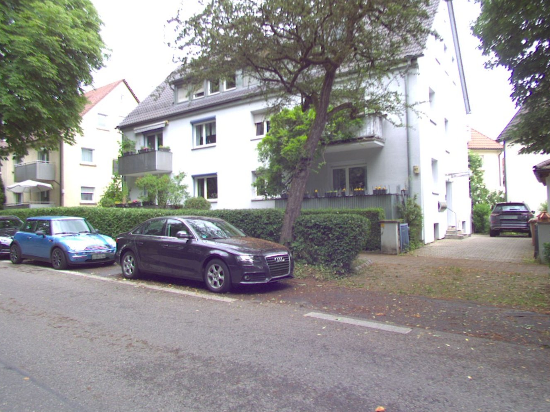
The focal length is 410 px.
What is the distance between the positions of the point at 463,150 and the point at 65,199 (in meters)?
26.6

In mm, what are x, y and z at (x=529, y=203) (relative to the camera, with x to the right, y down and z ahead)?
(16875, -181, 27698)

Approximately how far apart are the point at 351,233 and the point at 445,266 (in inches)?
109

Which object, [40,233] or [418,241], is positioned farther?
[418,241]

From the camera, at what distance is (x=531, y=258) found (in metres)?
11.4

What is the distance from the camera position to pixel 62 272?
10355 millimetres

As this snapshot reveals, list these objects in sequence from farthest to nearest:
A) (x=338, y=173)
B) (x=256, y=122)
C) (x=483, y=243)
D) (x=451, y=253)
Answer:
(x=256, y=122) > (x=338, y=173) > (x=483, y=243) > (x=451, y=253)

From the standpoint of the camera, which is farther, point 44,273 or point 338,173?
point 338,173

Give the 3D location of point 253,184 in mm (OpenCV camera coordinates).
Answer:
(-1030, -993, 19991)

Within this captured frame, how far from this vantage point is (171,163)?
22.9 metres

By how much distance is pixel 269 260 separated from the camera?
754 centimetres

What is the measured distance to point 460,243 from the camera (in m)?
15.7

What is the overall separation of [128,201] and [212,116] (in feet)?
26.3

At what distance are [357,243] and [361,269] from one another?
1019 millimetres

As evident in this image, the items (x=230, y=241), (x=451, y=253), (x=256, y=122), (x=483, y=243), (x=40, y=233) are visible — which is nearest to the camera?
(x=230, y=241)

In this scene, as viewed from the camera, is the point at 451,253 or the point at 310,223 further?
the point at 451,253

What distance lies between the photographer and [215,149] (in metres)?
21.2

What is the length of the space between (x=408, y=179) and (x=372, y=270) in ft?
22.2

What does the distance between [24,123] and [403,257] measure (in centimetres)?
2085

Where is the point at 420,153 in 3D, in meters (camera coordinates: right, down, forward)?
(5.41, -1.92, 15.44)

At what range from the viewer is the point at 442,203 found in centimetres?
1732

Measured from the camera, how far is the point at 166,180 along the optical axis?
65.5ft

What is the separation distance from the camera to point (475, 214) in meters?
28.1
